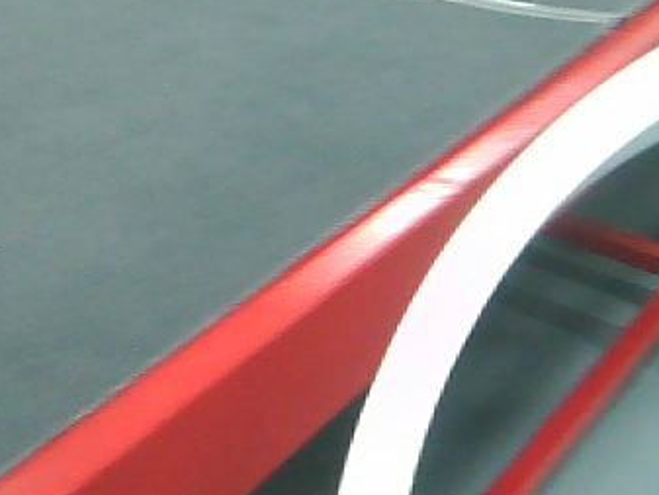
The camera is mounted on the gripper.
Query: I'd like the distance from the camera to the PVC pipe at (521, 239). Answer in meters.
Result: 0.117 m
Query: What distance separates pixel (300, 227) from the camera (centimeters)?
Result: 55.9 cm
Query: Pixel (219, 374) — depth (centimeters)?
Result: 45.8 cm
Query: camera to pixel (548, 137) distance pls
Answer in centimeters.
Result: 12.0 cm
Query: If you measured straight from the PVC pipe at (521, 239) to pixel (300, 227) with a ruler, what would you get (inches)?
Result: 17.5 in
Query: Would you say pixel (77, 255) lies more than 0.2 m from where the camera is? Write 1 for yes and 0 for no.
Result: 1
